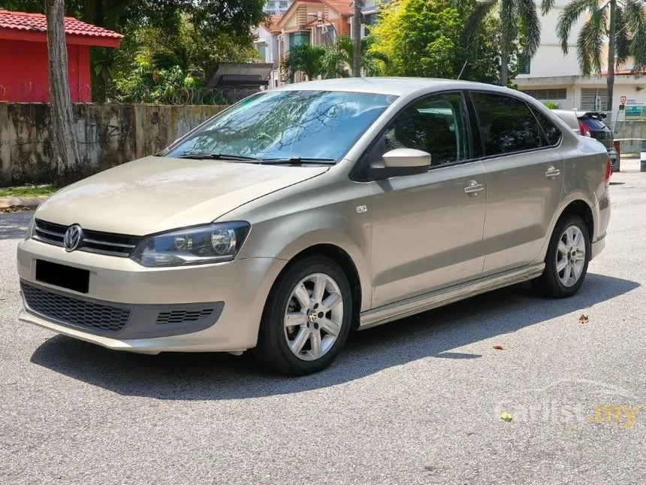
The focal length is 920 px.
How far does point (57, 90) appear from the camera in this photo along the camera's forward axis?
53.6 ft

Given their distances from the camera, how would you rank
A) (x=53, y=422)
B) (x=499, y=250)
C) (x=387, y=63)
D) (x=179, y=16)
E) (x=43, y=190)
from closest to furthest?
1. (x=53, y=422)
2. (x=499, y=250)
3. (x=43, y=190)
4. (x=179, y=16)
5. (x=387, y=63)

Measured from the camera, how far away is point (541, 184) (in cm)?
686

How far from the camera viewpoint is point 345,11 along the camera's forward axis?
72250 mm

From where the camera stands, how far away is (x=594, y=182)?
7480mm

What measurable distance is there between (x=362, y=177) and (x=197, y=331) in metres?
1.42

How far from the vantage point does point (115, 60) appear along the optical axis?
1288 inches

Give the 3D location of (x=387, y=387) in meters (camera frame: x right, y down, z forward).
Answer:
(0.35, 0.80, 5.05)

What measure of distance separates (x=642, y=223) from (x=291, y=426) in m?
9.23

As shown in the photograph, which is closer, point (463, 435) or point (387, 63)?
point (463, 435)

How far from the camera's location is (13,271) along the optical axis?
815 centimetres

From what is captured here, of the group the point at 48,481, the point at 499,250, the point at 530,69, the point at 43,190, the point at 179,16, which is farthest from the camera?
the point at 530,69

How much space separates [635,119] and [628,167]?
2434 cm

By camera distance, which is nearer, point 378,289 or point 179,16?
point 378,289

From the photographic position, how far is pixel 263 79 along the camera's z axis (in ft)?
124

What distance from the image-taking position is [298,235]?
4.98 m

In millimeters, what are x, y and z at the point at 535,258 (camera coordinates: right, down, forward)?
(1617, 120, 6965)

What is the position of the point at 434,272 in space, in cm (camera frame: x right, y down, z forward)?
(72, 20, 596)

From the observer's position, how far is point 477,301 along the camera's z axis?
738cm

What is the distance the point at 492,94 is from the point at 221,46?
132 ft

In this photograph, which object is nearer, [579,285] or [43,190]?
[579,285]

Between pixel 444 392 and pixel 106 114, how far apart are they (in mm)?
14942

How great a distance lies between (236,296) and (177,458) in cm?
105
